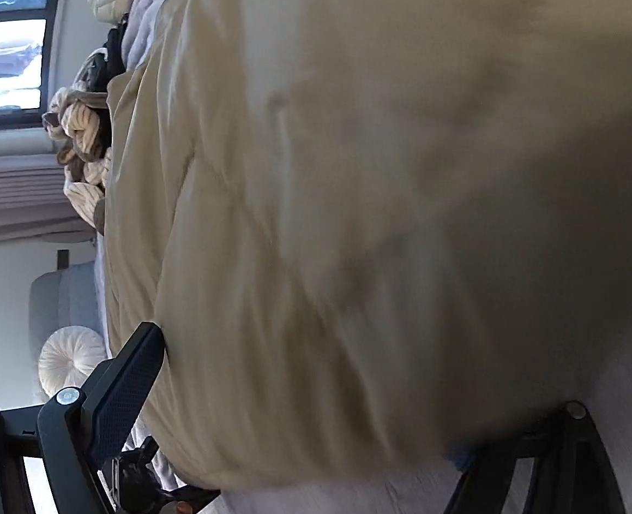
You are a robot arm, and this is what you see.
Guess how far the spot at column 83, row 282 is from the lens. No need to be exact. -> Around 136 cm.
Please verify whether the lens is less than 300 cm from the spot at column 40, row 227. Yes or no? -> Yes.
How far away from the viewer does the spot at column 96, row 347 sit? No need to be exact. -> Around 107 cm.
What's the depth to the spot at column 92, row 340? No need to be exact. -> Around 109 cm.
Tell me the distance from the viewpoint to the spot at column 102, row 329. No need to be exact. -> Around 117 cm.
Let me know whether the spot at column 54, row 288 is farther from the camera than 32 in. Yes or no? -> Yes.
